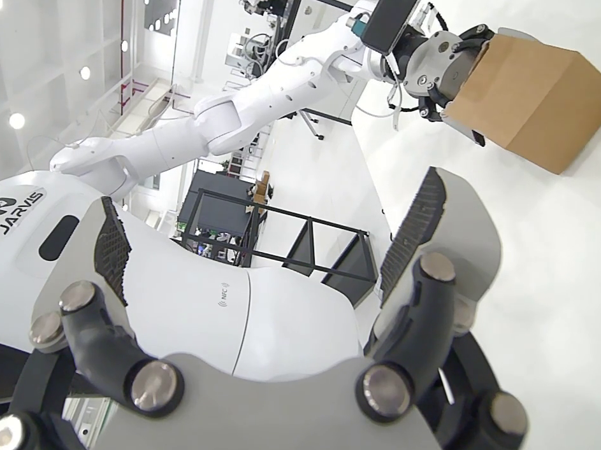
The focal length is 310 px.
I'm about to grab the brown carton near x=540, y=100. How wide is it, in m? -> 0.115m
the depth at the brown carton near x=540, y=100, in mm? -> 215mm
